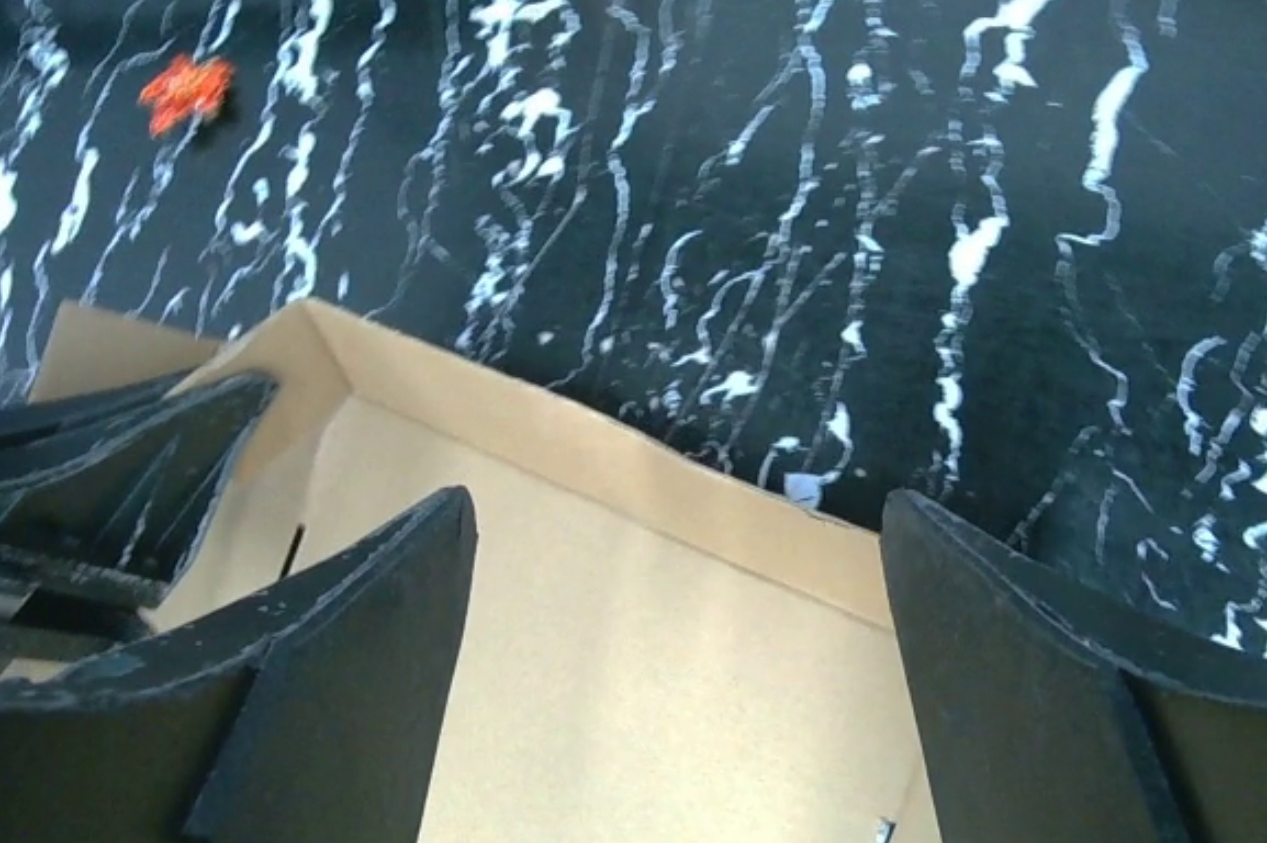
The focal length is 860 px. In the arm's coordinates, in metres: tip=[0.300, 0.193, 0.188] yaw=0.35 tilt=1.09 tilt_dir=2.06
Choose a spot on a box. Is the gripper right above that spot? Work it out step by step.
Box: pixel (679, 732)
Going straight down, the gripper lands at: (797, 537)
Offset right in the image ~ -0.050 m
Offset up in the image ~ -0.068 m
Image right, in the arm's axes = (cos(yaw), sin(yaw)) = (cos(0.35), sin(0.35)) = (0.939, 0.343)
Image up, in the arm's axes = (-sin(yaw), cos(yaw)) = (-0.343, 0.939)
Move = offset right * image right + offset up * image up = -0.050 * (0.939, 0.343) + (-0.068) * (-0.343, 0.939) = (-0.024, -0.081) m
Target = tip + move = (0.300, 0.193) + (-0.024, -0.081) = (0.276, 0.112) m
Length of the move = sqrt((-0.024)**2 + (-0.081)**2) = 0.084 m
Lined up (within 0.02 m)? 0.084 >= 0.02, so no
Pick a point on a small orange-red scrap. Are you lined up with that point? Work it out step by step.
Small orange-red scrap: pixel (185, 91)
Going straight down, the gripper lands at: (797, 537)
Offset right in the image ~ -0.288 m
Offset up in the image ~ 0.218 m
Image right, in the arm's axes = (cos(yaw), sin(yaw)) = (cos(0.35), sin(0.35)) = (0.939, 0.343)
Image up, in the arm's axes = (-sin(yaw), cos(yaw)) = (-0.343, 0.939)
Move = offset right * image right + offset up * image up = -0.288 * (0.939, 0.343) + 0.218 * (-0.343, 0.939) = (-0.345, 0.106) m
Target = tip + move = (0.300, 0.193) + (-0.345, 0.106) = (-0.045, 0.299) m
Length of the move = sqrt((-0.345)**2 + 0.106**2) = 0.361 m
Lined up (within 0.02 m)? 0.361 >= 0.02, so no
